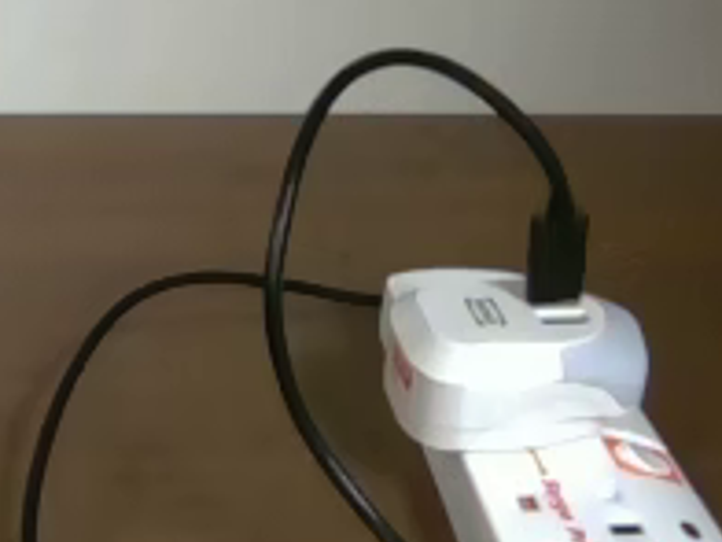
1. please estimate depth for pixel (565, 425)
(Unit: centimetres)
36.5 cm
2. How far off is pixel (23, 60) from whoever took this picture, in centimetres?
58.6 cm
3. For my depth test, please say which of pixel (690, 289) and pixel (27, 540) is the farther object.
pixel (690, 289)
4. 20 cm — is pixel (230, 370) closer than that to the camera?
no
5. Estimate the distance between the camera and pixel (289, 444). (Unit: centimetres)
39.4 cm
6. I'd like to know the distance between pixel (690, 289) and pixel (27, 540). (Unit: centimetres)
29.3 cm
7. Distance, pixel (230, 370) to pixel (289, 444), in centimetres?
4.3 cm
8. please estimate depth for pixel (119, 392)
(Unit: centimetres)
40.4 cm
